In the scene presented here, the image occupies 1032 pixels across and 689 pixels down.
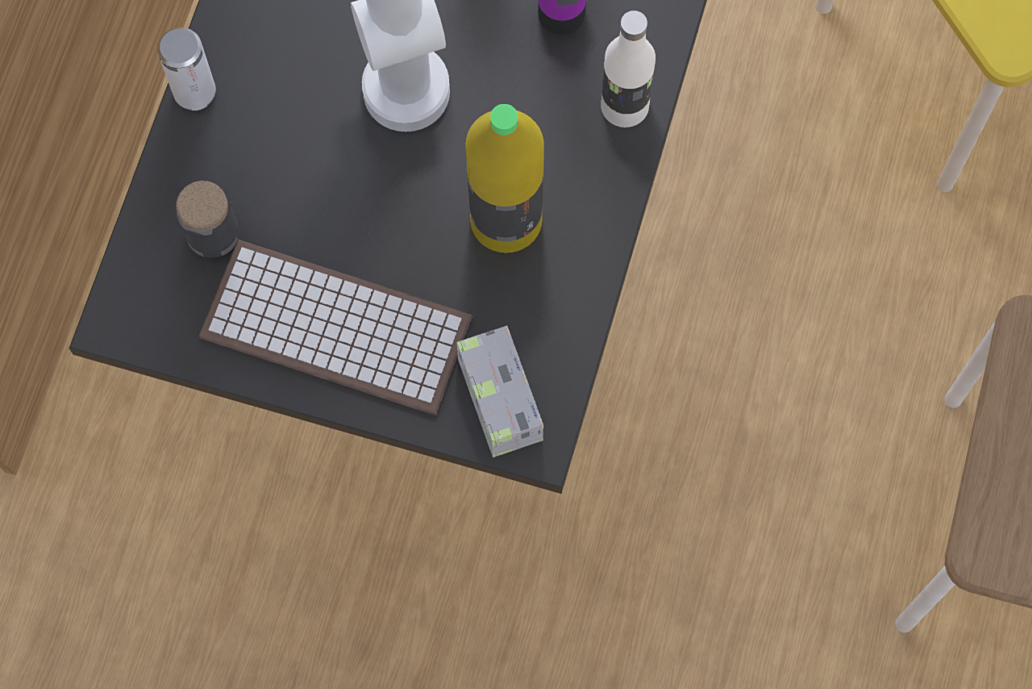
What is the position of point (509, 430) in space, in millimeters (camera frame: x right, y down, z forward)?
(-7, 99, 2485)

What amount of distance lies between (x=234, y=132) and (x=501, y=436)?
533mm

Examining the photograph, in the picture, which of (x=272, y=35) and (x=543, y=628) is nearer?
(x=272, y=35)

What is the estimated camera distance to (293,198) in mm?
2650

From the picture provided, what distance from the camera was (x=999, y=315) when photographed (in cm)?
306.9

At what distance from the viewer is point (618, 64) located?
2.530 m

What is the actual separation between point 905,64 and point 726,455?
76.1 cm

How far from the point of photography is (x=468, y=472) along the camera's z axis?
11.387 feet

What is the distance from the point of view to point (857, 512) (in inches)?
135.77

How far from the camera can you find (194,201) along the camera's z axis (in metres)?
2.538

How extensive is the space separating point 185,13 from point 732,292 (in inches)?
41.38

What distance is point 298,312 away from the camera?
259.0cm

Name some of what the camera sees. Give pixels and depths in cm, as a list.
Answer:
- bottle (505, 179): 240.4 cm

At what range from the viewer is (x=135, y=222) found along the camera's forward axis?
2641 millimetres

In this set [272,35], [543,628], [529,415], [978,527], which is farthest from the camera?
[543,628]

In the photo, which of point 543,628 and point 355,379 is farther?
point 543,628

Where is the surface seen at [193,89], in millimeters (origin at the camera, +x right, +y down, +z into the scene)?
(-393, -310, 2622)

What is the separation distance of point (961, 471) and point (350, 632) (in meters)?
1.011
